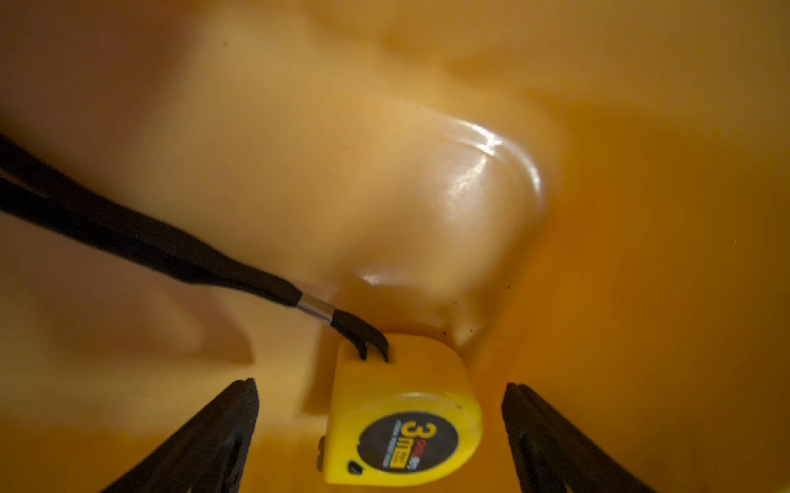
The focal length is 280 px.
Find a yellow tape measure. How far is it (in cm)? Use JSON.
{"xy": [404, 428], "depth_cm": 9.1}
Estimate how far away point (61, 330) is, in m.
0.089
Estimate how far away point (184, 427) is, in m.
0.071
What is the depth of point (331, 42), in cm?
6.4
